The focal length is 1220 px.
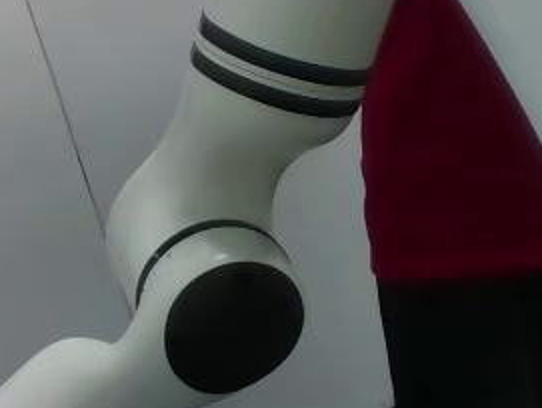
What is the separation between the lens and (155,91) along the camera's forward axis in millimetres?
940

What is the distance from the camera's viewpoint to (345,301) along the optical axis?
41.74 inches

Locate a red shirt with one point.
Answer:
[471,145]

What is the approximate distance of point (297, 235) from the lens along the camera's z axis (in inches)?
40.42

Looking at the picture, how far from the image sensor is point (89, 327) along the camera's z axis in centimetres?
92.9

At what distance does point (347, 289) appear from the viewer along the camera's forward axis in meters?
1.060

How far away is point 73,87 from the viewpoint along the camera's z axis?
35.73 inches

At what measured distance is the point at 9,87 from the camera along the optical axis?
88.3 centimetres
